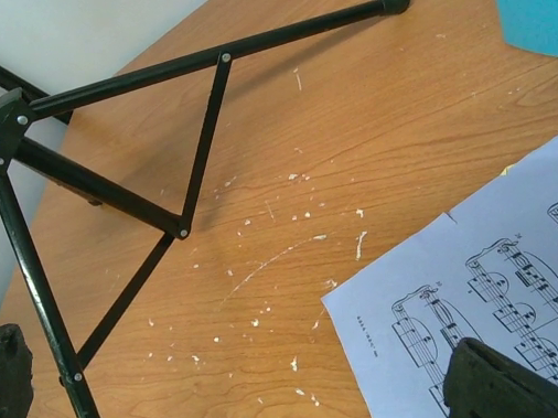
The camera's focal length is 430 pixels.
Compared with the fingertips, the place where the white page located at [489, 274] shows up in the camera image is higher.
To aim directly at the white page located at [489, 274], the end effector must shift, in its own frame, down.
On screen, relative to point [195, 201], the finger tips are lower.
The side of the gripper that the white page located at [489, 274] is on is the right.
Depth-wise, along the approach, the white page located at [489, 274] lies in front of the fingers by 11 centimetres.
